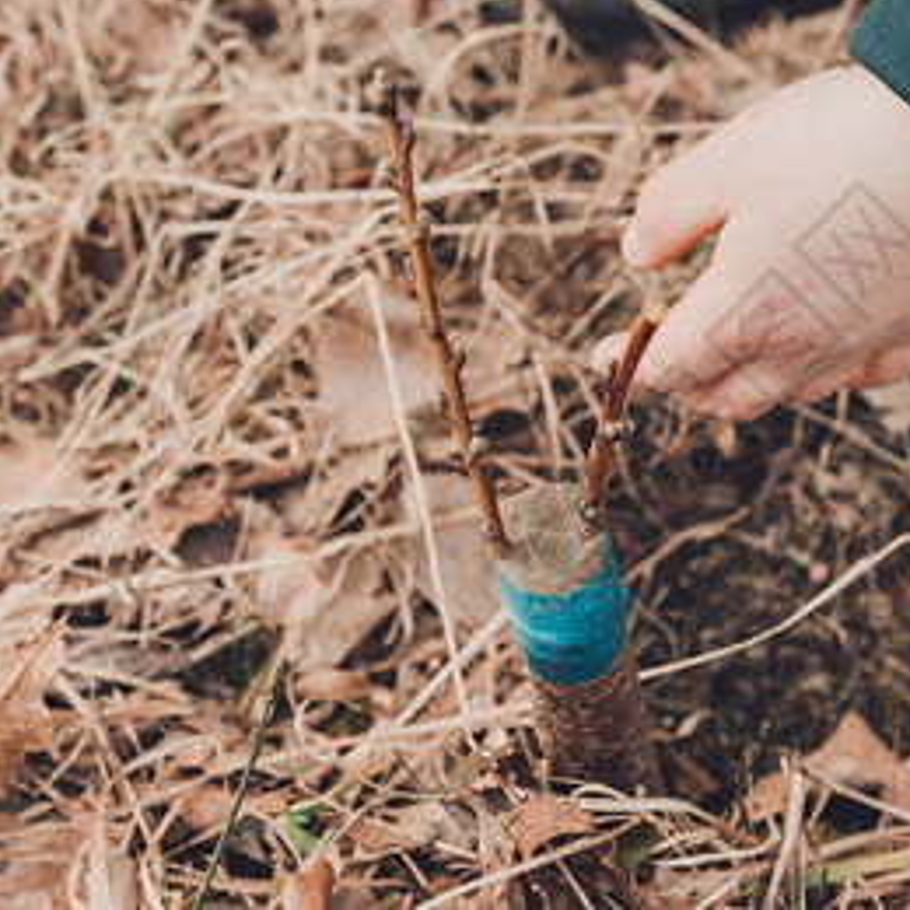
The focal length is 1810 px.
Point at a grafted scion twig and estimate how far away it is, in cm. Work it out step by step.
Position in the image: (428, 306)
Edges: (379, 71), (498, 554)
Size in the image = sqrt((498 - 379)**2 + (554 - 71)**2) = 497 px
Actual size ~ 13.7 cm
Distance = focal length * actual size / size in the image = 1810 * 13.7 / 497 = 49.9 cm
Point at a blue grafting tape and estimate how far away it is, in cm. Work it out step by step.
Position in the image: (572, 624)
Edges: (523, 649), (628, 593)
Size in the image = sqrt((628 - 523)**2 + (649 - 593)**2) = 119 px
Actual size ~ 3.7 cm
Distance = focal length * actual size / size in the image = 1810 * 3.7 / 119 = 56.3 cm
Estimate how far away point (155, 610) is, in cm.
71.7
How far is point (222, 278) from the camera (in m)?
0.807
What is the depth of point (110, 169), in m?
0.849
